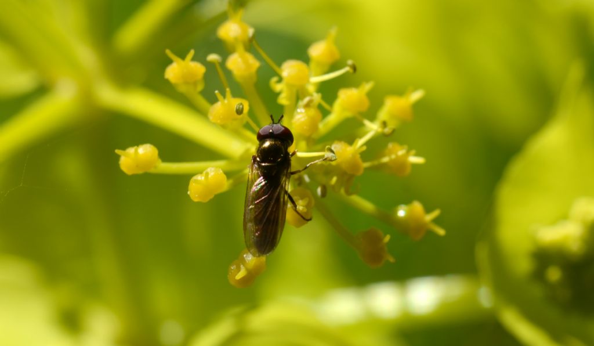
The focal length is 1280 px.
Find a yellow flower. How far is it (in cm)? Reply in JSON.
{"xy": [302, 143], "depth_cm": 7.0}
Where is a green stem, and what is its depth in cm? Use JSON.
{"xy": [171, 118], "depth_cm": 7.8}
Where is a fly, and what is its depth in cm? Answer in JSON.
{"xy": [270, 189], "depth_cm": 7.0}
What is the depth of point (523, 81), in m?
0.09
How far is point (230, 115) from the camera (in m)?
0.07
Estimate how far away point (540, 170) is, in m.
0.08
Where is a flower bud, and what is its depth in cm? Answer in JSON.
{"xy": [417, 220], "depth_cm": 7.2}
